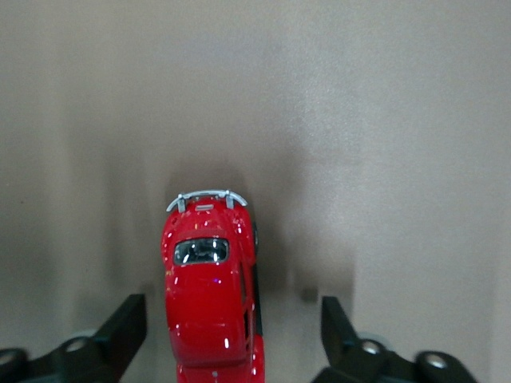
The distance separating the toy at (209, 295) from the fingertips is 4 centimeters.
